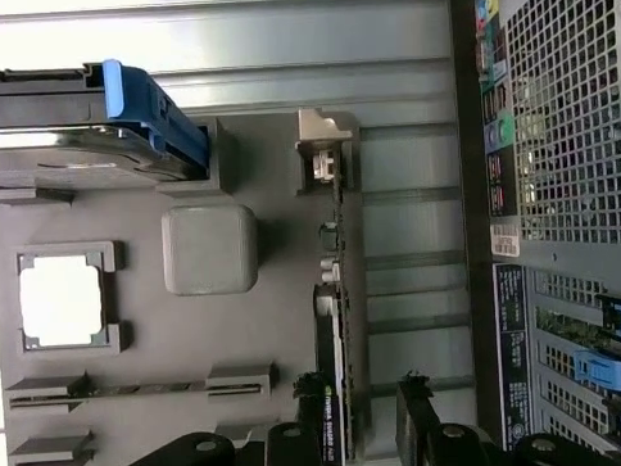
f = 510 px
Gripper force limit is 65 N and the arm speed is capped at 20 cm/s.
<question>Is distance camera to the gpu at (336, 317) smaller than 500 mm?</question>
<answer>Yes.</answer>
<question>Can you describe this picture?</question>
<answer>A black gripper reaches toward a upright circuit card in a grey tray of computer parts, with an open computer case on the right.</answer>
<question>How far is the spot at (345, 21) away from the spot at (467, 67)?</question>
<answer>Roughly 78 mm.</answer>
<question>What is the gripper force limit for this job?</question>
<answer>The gripper force limit is 65 N.</answer>
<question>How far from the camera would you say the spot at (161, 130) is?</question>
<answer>Roughly 170 mm.</answer>
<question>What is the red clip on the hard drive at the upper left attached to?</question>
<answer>The clip on the drive at the upper left is blue, not red, and it is fitted to the end of the drive.</answer>
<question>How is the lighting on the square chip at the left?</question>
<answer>Very bright and overexposed.</answer>
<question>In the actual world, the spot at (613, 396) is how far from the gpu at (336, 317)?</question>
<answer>Roughly 112 mm.</answer>
